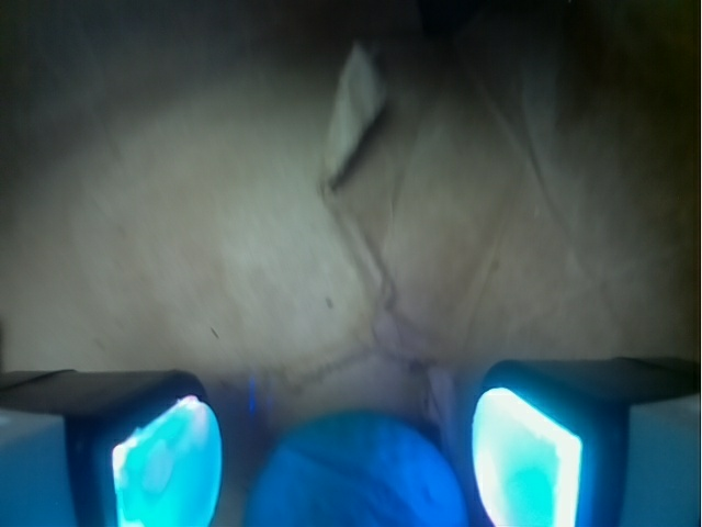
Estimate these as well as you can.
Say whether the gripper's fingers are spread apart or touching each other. Spread apart
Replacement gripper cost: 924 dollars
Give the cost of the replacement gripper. 924 dollars
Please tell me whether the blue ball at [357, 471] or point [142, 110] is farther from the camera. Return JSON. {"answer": "point [142, 110]"}
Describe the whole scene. A dim, blurry view looks onto a greyish-beige surface with crease-like lines and a small pale scrap on it. Two dark gripper fingers with brightly glowing cyan inner faces reach in from the lower left and lower right. A rounded blue object sits between them at the bottom edge.
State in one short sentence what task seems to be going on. A gripper seems to be picking up or releasing a rounded blue object.
